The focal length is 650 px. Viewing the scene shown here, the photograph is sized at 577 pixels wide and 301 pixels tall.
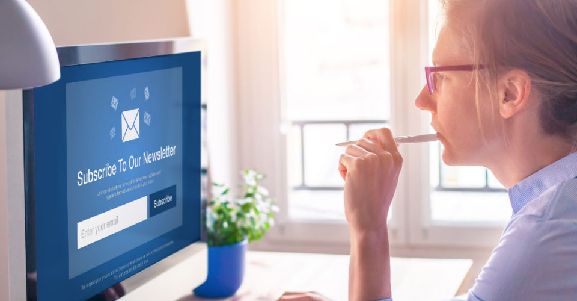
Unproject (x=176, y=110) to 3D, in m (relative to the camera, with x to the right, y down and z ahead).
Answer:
(-0.25, -0.09, 1.45)

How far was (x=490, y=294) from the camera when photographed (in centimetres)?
89

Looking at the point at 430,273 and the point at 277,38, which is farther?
the point at 277,38

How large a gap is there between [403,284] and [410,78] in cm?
120

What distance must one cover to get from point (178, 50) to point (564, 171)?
0.83m

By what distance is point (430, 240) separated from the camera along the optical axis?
2.87m

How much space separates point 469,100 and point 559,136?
6.0 inches

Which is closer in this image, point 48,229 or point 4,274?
point 48,229

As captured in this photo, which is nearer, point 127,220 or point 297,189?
point 127,220

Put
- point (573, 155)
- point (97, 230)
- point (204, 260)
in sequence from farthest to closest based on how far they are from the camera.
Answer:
point (204, 260) > point (97, 230) > point (573, 155)

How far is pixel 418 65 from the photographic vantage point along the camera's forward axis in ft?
9.02

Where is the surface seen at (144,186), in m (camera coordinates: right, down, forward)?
(-0.29, 0.07, 1.32)

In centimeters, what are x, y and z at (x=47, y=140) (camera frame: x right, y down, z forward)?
(-37, -2, 101)

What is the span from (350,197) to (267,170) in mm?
1857

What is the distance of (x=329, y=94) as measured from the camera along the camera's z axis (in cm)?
293

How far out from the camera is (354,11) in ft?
9.30

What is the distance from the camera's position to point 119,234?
125cm

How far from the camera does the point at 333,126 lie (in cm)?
299

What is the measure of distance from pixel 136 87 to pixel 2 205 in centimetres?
36

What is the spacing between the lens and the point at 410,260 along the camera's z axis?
6.64 ft

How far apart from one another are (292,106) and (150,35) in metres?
1.10

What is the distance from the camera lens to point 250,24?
9.50 ft

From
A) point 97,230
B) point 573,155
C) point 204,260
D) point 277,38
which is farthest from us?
point 277,38
